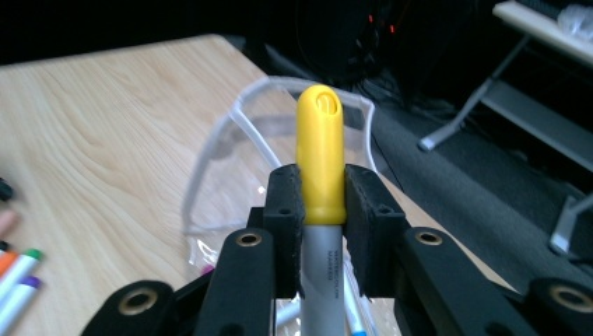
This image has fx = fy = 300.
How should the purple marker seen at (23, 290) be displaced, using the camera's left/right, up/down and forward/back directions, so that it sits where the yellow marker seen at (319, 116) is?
right 26.1 cm / up 13.2 cm / back 16.7 cm
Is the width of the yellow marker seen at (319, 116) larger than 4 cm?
no
